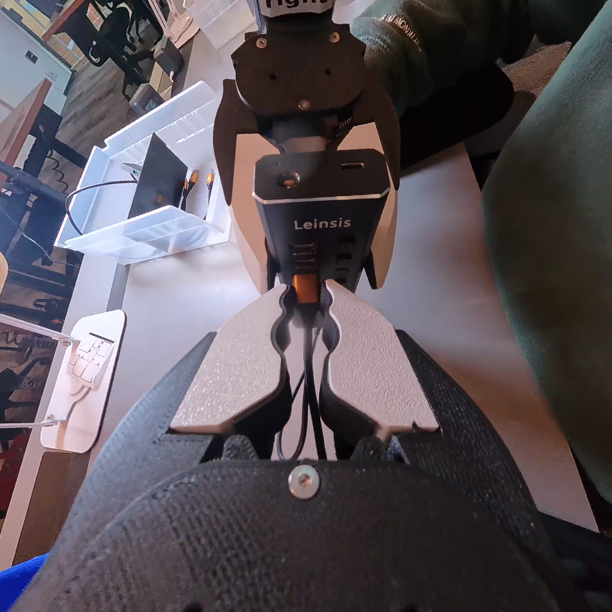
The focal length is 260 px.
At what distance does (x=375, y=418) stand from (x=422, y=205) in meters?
0.272

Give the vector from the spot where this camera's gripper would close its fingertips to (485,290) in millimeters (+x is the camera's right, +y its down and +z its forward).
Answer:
(158, -5, 82)

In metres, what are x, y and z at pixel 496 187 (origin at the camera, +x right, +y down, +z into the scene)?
(0.164, -0.102, 0.221)

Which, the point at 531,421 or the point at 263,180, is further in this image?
the point at 531,421

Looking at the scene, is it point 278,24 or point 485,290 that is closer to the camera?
point 278,24

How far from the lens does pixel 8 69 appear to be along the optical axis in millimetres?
3759

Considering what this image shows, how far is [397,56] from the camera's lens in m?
0.212

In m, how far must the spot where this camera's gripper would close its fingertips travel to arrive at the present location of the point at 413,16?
0.255

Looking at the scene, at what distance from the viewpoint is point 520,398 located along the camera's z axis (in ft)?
0.639

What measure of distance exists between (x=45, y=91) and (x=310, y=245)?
2418 mm

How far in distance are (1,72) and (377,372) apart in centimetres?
660.7

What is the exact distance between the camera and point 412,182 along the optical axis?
0.288 m

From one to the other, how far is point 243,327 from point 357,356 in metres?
0.043

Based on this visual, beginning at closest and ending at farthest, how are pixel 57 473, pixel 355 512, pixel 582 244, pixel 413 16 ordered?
pixel 355 512, pixel 582 244, pixel 413 16, pixel 57 473

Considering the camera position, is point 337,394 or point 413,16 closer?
point 337,394

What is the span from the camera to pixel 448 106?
0.895 ft

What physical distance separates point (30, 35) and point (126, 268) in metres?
6.848

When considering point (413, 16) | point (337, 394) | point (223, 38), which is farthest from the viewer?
point (223, 38)

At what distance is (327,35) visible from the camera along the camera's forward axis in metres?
0.142

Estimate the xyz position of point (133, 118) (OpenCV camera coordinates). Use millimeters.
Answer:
(-1870, -2039, 2787)

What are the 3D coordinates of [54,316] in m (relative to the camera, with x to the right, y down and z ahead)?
(-1.626, 0.065, 1.661)

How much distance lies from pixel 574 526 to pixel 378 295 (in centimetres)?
20.4

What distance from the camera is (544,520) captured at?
16.4 centimetres

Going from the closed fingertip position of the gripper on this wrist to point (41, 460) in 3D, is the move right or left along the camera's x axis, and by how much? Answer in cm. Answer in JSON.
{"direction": "left", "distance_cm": 44.2}

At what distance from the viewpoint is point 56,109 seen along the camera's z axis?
165.89 inches

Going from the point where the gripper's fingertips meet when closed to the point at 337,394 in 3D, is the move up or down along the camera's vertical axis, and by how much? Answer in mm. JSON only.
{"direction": "down", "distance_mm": 34}

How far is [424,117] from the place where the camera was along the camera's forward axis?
0.281 m
